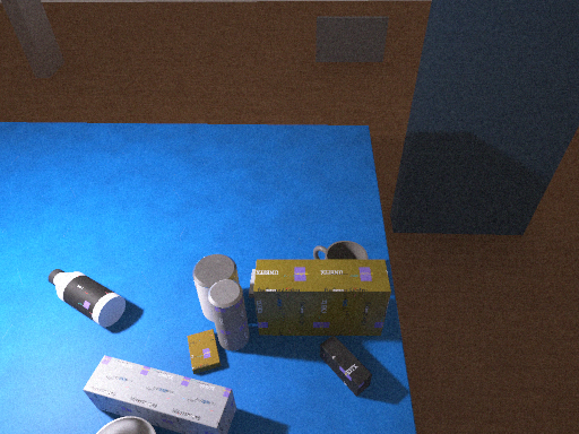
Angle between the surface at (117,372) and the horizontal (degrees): 0
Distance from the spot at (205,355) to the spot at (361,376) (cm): 26
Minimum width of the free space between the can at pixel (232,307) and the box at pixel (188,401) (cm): 9
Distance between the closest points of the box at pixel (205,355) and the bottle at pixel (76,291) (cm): 14
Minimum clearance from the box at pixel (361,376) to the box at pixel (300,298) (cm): 2
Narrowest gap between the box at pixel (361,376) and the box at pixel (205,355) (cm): 16
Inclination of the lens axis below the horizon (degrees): 44
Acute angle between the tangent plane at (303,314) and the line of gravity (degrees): 0
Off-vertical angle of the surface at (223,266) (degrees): 90
